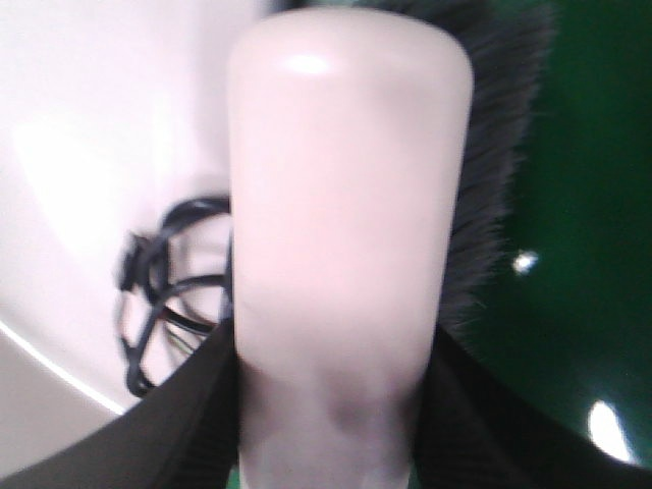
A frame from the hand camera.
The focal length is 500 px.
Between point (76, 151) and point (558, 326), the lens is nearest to point (558, 326).
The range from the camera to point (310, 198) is 8 centimeters.
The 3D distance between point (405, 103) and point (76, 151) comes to 12 centimeters.
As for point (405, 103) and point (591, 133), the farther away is point (591, 133).
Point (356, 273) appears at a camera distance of 9 centimeters.
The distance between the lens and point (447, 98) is 8 centimeters.
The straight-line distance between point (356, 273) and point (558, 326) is 8 centimeters.
